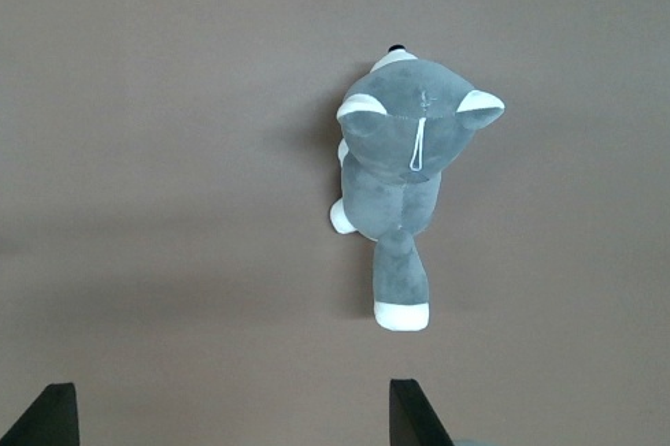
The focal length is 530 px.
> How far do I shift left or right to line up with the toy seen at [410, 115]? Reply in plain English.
Maybe 13.1 cm right.
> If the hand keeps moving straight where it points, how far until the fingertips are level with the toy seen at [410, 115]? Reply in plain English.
Approx. 28.8 cm.
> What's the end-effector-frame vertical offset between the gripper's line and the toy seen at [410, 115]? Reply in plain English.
Offset is 9.4 cm up.
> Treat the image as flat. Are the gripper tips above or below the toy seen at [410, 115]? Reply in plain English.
The gripper tips appear below the toy seen at [410, 115] in the image.
